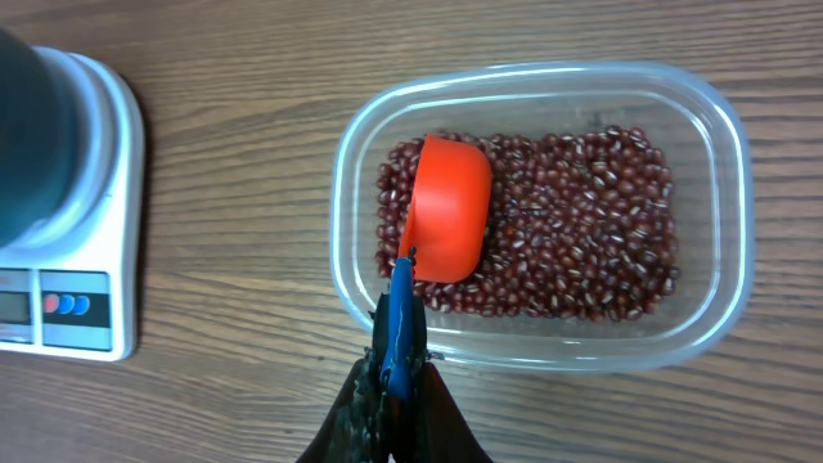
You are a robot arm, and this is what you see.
**Question:** How long is the scoop at pixel (444, 230) please (centimeters)? Reply in plain English.
**Answer:** The span of the scoop at pixel (444, 230) along its longest direction is 6 cm.

**Question:** Can you measure the scoop at pixel (444, 230) to the scale at pixel (70, 263) (centimeters)? Reply in plain English.
**Answer:** The 3D distance between the scoop at pixel (444, 230) and the scale at pixel (70, 263) comes to 28 cm.

**Question:** Distance of the bowl at pixel (533, 98) from the lens (centimeters)? Reply in plain English.
**Answer:** Relative to the camera, the bowl at pixel (533, 98) sits at a depth of 18 cm.

**Question:** Of the scale at pixel (70, 263) and the scoop at pixel (444, 230), which sits deeper in the scene? Reply in plain English.
**Answer:** Seen from the camera, of the scale at pixel (70, 263) and the scoop at pixel (444, 230) the further one is the scale.

